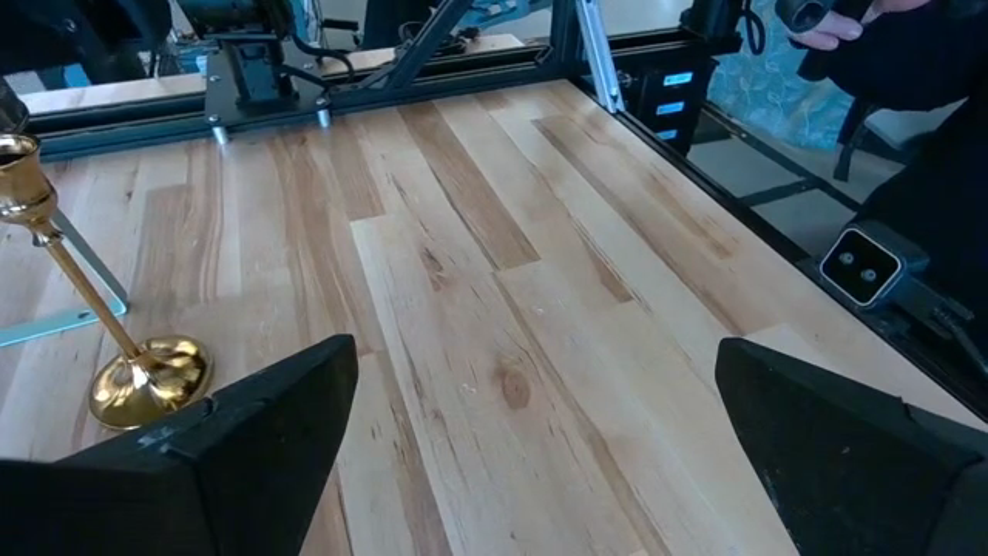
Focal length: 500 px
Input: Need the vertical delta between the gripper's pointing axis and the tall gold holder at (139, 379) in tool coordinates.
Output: Jog 10.0 cm down.
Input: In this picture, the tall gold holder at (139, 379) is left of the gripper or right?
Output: Going by the photo, left.
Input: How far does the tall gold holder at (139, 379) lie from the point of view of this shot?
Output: Its depth is about 29.6 cm.
